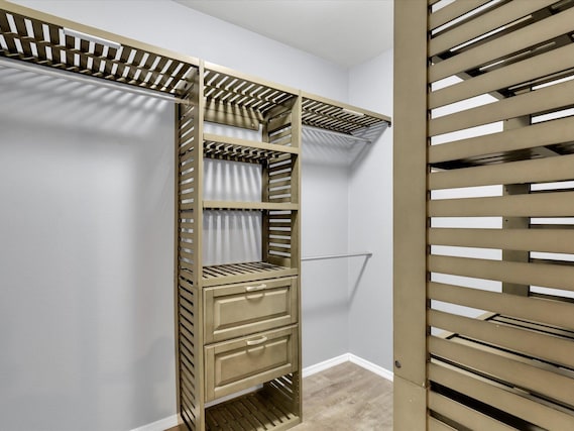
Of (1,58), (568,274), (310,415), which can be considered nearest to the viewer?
(568,274)

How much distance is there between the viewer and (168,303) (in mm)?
2001

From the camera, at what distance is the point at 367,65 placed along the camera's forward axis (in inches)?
108

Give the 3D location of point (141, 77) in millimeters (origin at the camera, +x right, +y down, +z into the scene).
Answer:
(-804, -765, 1783)

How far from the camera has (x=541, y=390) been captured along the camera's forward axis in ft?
1.25

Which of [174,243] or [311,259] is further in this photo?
[311,259]

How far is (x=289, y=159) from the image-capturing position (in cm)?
212

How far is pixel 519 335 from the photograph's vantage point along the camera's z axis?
405 mm

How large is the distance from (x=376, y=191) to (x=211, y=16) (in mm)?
1780

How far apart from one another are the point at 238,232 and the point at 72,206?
99 centimetres

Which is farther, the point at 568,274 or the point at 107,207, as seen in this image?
the point at 107,207

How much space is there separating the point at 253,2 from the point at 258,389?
263 centimetres

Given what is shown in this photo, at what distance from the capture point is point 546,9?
410 millimetres

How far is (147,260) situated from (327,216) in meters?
1.49

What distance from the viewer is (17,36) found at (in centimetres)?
139

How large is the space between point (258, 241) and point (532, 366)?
2.04 metres

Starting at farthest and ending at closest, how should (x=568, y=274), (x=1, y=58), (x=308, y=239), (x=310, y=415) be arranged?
1. (x=308, y=239)
2. (x=310, y=415)
3. (x=1, y=58)
4. (x=568, y=274)

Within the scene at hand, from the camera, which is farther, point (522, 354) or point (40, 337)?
point (40, 337)

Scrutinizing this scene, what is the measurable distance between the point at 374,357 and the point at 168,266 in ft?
6.08

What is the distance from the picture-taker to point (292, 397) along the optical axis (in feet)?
6.79

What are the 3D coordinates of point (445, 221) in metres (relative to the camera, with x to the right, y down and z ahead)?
(1.07, 0.04, 2.15)

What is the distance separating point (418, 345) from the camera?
50cm

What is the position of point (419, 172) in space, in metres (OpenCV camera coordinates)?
(0.21, -0.07, 0.50)
